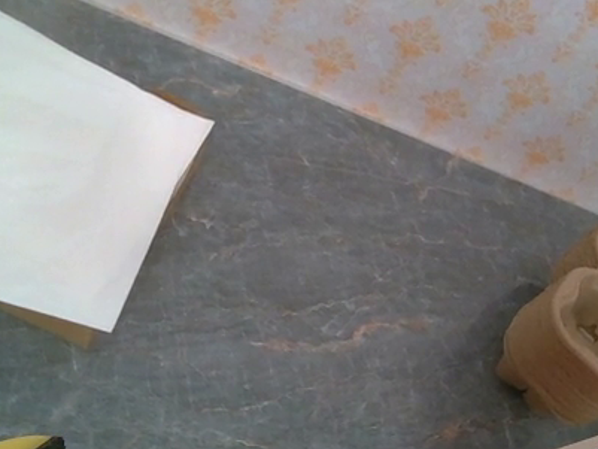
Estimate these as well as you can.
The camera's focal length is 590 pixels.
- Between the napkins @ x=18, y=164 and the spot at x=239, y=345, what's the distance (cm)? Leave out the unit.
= 20.8
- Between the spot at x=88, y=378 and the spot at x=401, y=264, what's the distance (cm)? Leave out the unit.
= 30.4
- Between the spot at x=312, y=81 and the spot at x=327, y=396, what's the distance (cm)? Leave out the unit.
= 37.0
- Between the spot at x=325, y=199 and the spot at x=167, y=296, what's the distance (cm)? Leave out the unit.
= 19.4
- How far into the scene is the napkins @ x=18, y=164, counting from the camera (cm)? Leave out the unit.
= 41.8
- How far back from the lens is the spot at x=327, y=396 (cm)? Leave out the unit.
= 46.7
